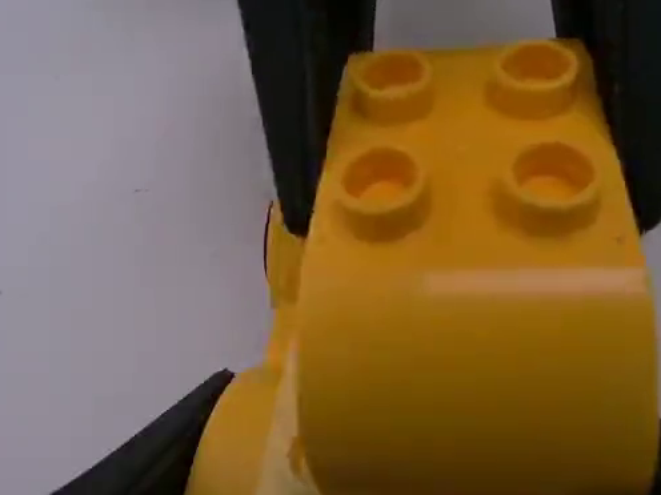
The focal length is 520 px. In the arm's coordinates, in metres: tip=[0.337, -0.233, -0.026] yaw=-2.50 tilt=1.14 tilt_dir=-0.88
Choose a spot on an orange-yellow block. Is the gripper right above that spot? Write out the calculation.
Orange-yellow block: at (477, 342)
Where the gripper would land: (404, 395)
Offset right in the picture ≈ 0.012 m
Offset up in the picture ≈ -0.013 m (measured in the arm's xy plane; from this camera angle, the point appears above the landing spot)
Picture right, in the arm's axes = (cos(yaw), sin(yaw)) = (cos(-2.50), sin(-2.50)) = (-0.801, -0.598)
Picture up, in the arm's axes = (-sin(yaw), cos(yaw)) = (0.598, -0.801)
Move = offset right × picture right + offset up × picture up = 0.012 × (-0.801, -0.598) + (-0.013) × (0.598, -0.801) = (-0.017, 0.003) m
New position = tip + move = (0.337, -0.233) + (-0.017, 0.003) = (0.320, -0.230) m
Distance to move = √((-0.017)² + 0.003²) = 0.017 m
Lined up (within 0.02 m)? 0.017 < 0.02, so yes
